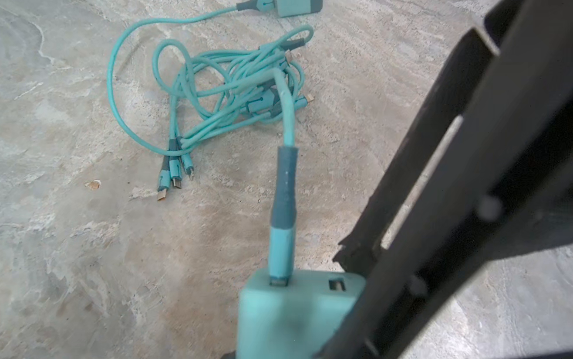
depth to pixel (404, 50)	27.5 cm.
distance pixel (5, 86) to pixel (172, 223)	22.2 cm.
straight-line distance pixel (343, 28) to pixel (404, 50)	6.2 cm.
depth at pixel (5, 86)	28.8 cm.
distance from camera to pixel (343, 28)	29.3 cm.
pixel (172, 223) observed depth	21.4 cm.
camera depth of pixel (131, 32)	31.0 cm.
